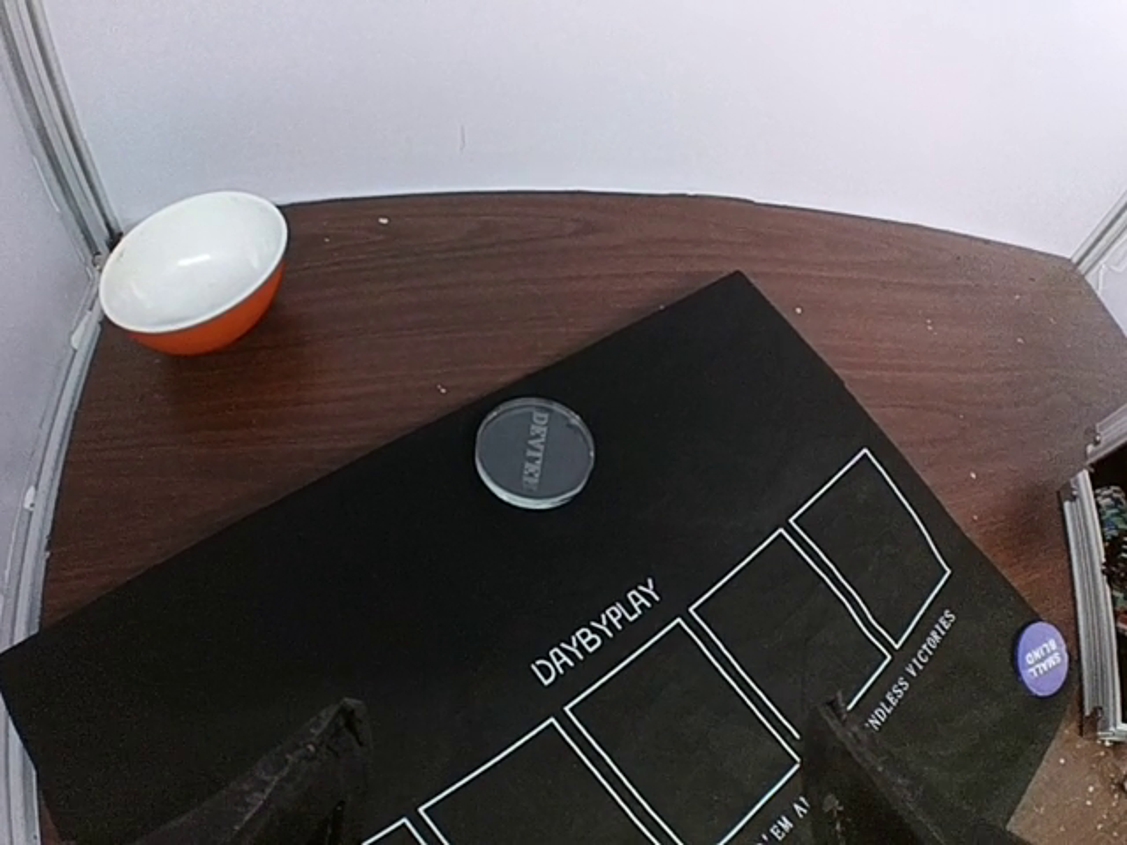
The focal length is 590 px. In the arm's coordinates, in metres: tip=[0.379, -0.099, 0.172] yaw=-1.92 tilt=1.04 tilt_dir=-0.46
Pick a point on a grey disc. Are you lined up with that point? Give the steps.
Grey disc: at (534, 451)
Going straight down, the gripper lands at: (522, 771)
Gap right in the image ~ -0.001 m
Gap up in the image ~ 0.152 m
Image right, in the arm's axes = (cos(yaw), sin(yaw)) = (cos(-1.92), sin(-1.92)) = (-0.342, -0.940)
Image up, in the arm's axes = (-sin(yaw), cos(yaw)) = (0.940, -0.342)
Move = gap right * image right + gap up * image up = -0.001 * (-0.342, -0.940) + 0.152 * (0.940, -0.342) = (0.143, -0.051) m
Goal = tip + move = (0.379, -0.099) + (0.143, -0.051) = (0.522, -0.150) m
Length of the move = sqrt(0.143**2 + (-0.051)**2) = 0.152 m
Lined up (within 0.02 m)? 0.152 >= 0.02, so no
